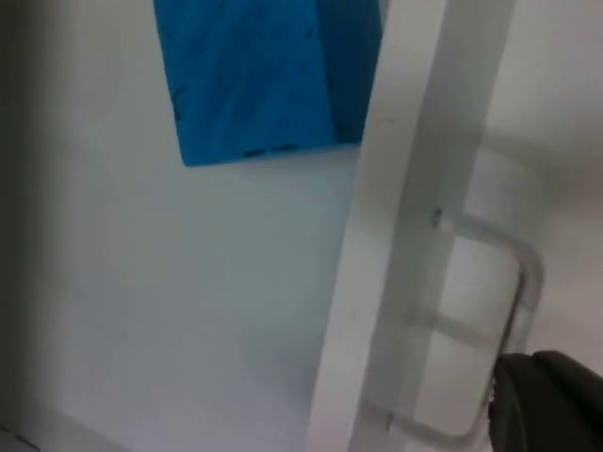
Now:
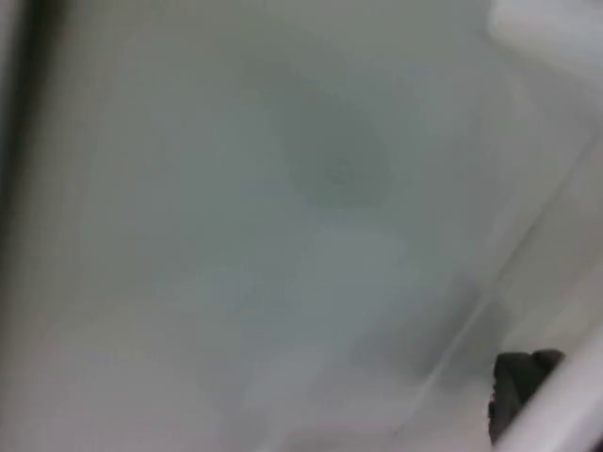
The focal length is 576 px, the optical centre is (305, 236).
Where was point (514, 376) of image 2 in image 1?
on the gripper
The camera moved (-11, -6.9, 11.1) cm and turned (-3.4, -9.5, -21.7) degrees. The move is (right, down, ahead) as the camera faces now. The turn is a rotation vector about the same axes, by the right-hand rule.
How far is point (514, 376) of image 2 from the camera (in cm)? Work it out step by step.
Same point in image 1: it moves with the camera, so can't triangulate
Depth by eye: about 11.0 cm
